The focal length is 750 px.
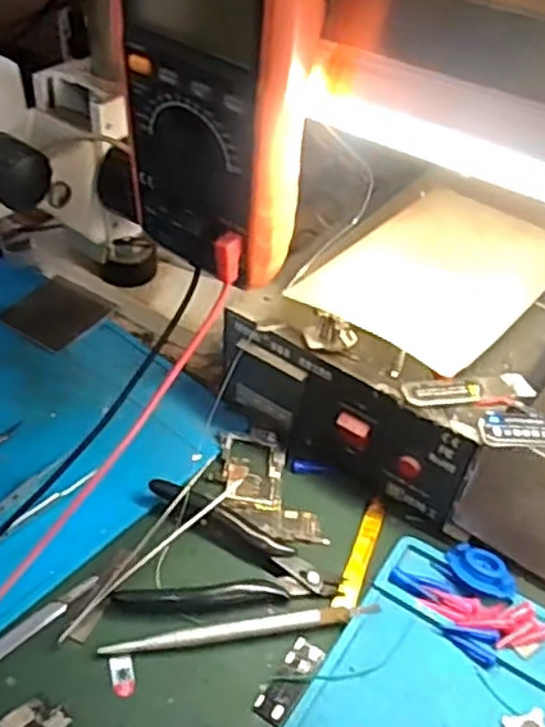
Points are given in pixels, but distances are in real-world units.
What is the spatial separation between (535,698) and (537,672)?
0.014 meters

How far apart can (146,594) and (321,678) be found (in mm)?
99

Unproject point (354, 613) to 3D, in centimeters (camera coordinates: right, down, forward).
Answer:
(4.2, 13.1, 39.9)

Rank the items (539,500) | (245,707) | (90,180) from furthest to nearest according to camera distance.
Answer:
(90,180), (539,500), (245,707)

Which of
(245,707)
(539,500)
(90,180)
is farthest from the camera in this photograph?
(90,180)

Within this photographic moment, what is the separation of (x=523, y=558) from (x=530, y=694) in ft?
0.229

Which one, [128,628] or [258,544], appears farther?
[258,544]

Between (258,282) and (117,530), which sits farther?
(117,530)

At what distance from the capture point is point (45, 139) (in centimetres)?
46.3

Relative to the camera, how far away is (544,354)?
440mm

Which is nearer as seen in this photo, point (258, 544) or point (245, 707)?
point (245, 707)

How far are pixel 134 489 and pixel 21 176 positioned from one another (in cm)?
19.4

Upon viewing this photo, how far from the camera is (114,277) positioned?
21.83 inches

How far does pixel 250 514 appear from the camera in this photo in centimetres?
43.5

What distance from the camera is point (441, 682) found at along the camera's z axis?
0.377 metres

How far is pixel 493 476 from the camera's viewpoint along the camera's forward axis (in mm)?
411

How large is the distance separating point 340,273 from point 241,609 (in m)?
0.196

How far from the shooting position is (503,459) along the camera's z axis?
40.3cm

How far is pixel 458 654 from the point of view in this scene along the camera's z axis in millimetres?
388

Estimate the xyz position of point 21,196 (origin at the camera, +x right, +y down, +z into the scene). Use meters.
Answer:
(-0.120, -0.079, 0.347)

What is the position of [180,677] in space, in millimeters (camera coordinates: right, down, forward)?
(-46, 155, 370)

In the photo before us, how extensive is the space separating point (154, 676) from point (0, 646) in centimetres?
7.9

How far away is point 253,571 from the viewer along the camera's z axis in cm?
41.3
